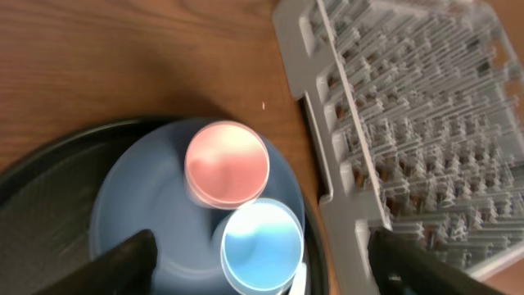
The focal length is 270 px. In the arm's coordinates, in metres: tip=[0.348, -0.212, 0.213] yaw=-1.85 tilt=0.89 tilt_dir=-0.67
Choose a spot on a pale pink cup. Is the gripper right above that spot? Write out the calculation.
Pale pink cup: at (226, 156)
Where the gripper would land: (176, 241)
Gap right in the picture ≈ 0.028 m
Gap up in the picture ≈ 0.078 m
Picture right, in the arm's axes = (cos(yaw), sin(yaw)) = (cos(-1.85), sin(-1.85)) = (-0.276, -0.961)
Picture up, in the arm's axes = (-sin(yaw), cos(yaw)) = (0.961, -0.276)
Move = gap right × picture right + gap up × picture up = 0.028 × (-0.276, -0.961) + 0.078 × (0.961, -0.276) = (0.067, -0.048) m
Goal = tip + move = (0.348, -0.212) + (0.067, -0.048) = (0.415, -0.260) m
Distance to move = √(0.067² + (-0.048)²) = 0.082 m
Lined up (within 0.02 m)? 0.082 ≥ 0.02, so no
